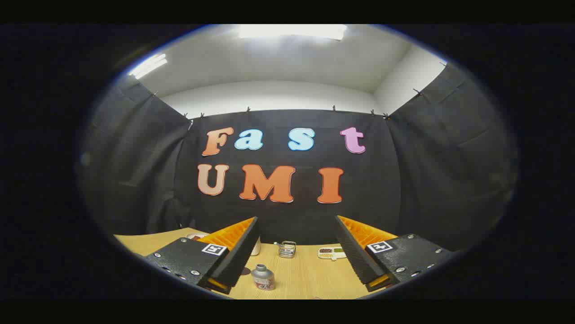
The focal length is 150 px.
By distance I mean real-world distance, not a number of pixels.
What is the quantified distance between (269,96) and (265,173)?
3.913 ft

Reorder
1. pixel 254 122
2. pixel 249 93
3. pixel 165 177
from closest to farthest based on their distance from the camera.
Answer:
1. pixel 165 177
2. pixel 254 122
3. pixel 249 93

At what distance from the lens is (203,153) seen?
1115 mm

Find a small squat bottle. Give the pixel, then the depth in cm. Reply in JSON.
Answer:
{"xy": [263, 276], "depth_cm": 37.7}

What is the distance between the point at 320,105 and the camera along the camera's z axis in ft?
5.35

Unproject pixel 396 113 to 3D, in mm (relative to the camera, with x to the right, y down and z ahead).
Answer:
(1033, -616, 1087)

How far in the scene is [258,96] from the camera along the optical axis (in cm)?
159.4

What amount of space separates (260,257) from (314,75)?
233.4 cm

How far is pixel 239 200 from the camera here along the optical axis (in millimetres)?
1017

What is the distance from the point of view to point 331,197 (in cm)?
102.1

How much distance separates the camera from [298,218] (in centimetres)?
98.2

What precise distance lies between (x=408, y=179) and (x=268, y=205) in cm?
115.4

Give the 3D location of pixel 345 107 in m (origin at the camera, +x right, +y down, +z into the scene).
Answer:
(0.694, -0.891, 1.666)

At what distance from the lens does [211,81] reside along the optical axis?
1559 millimetres

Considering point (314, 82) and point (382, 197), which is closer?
point (382, 197)

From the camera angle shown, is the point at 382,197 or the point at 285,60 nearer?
the point at 382,197

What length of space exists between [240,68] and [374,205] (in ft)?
7.70

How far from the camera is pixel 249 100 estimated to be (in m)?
1.56
